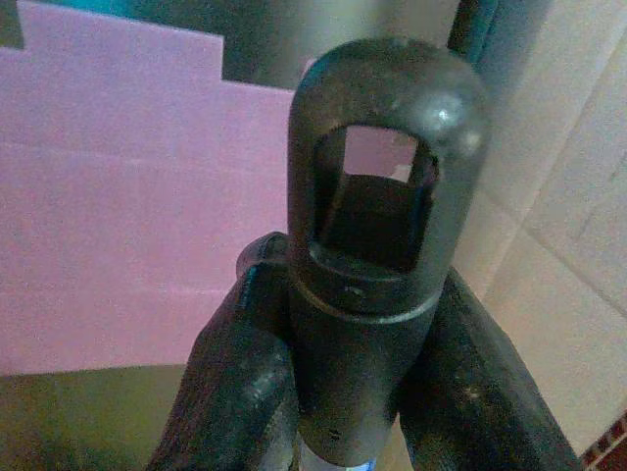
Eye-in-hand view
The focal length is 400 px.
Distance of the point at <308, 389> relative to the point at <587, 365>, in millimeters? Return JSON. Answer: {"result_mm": 344}
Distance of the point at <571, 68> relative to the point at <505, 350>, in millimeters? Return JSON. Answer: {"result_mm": 397}
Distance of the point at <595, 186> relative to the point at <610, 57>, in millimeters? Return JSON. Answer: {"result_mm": 106}
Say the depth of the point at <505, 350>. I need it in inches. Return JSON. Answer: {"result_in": 2.4}
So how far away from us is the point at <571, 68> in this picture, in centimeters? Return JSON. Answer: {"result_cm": 35.6}
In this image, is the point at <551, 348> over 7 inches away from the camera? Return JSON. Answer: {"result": true}
